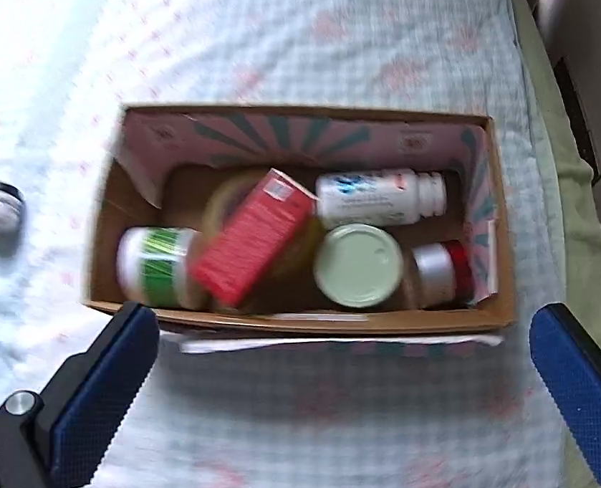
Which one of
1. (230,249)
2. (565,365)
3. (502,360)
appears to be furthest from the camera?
(502,360)

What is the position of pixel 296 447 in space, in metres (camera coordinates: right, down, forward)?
(-0.007, 0.175, 0.350)

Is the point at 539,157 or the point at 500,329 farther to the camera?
the point at 539,157

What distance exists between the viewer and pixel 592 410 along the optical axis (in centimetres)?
7.4

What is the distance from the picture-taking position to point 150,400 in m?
0.374

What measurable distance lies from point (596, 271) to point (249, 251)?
34.6 centimetres

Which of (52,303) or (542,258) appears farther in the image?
(52,303)

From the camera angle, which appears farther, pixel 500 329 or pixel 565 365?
pixel 500 329

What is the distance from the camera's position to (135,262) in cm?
33.8

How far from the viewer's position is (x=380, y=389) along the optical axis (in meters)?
0.360

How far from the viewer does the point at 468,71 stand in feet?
1.416

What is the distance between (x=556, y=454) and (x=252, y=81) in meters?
0.488

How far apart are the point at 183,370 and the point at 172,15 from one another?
425 millimetres

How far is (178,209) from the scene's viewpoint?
16.30 inches

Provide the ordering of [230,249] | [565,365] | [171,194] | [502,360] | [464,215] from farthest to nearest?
[171,194] → [464,215] → [502,360] → [230,249] → [565,365]

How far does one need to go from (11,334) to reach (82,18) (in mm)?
429

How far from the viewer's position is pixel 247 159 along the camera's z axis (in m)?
0.410

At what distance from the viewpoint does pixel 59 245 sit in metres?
0.426

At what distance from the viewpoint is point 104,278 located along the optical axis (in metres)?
0.329

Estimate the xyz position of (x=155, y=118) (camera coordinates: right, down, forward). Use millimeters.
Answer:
(-126, -104, 354)

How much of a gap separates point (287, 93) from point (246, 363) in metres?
0.275

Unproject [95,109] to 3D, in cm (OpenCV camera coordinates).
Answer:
(-24.8, -15.1, 46.6)

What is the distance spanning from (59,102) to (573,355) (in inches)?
22.54
